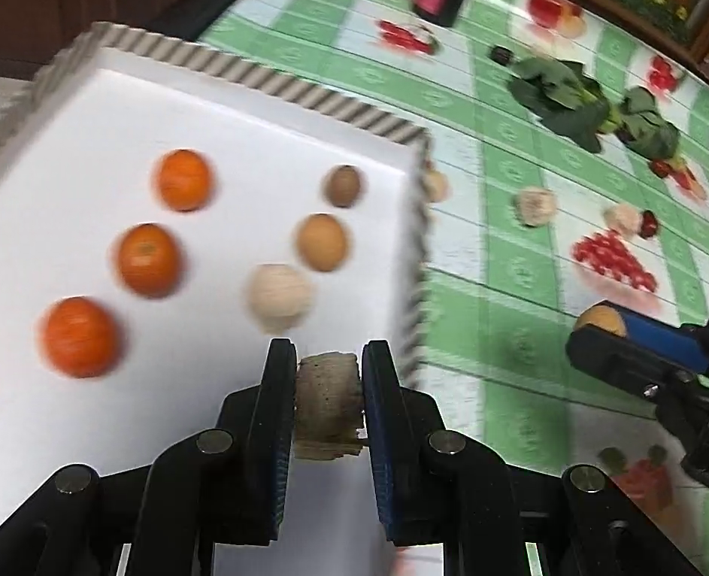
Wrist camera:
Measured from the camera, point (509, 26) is 51 centimetres away.
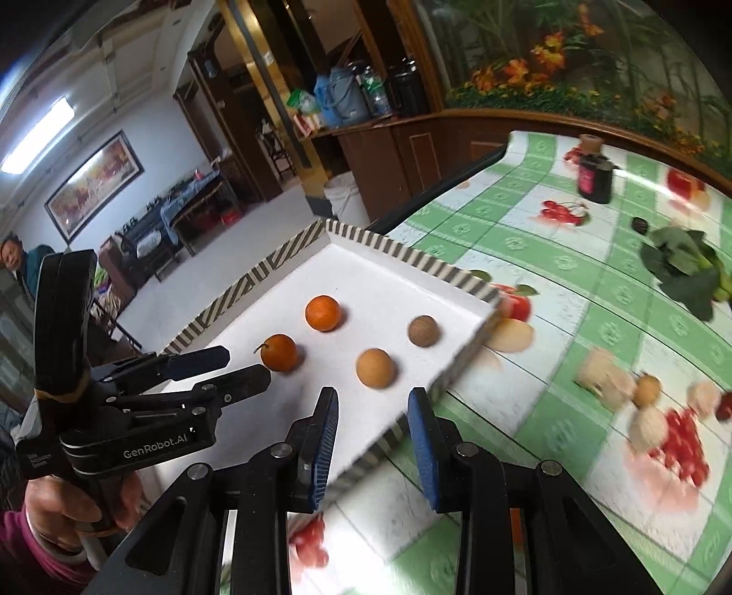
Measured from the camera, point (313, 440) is 8 centimetres away.
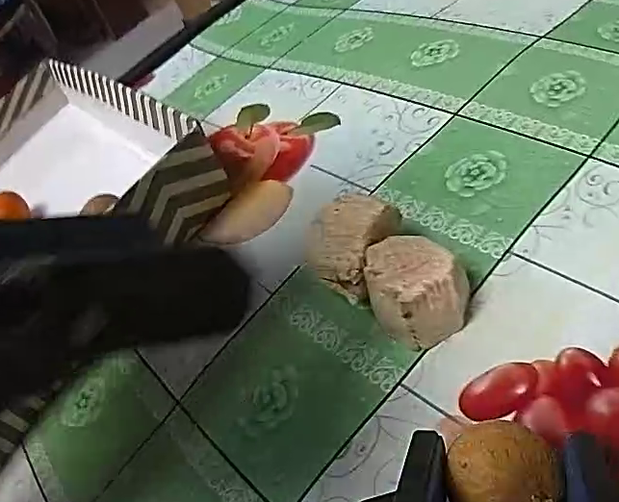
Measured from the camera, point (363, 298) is 17 centimetres away.
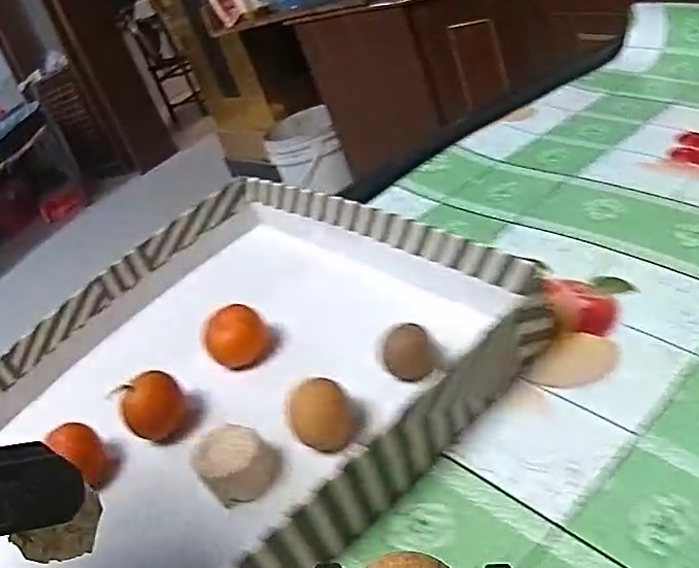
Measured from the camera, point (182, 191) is 310 centimetres away.
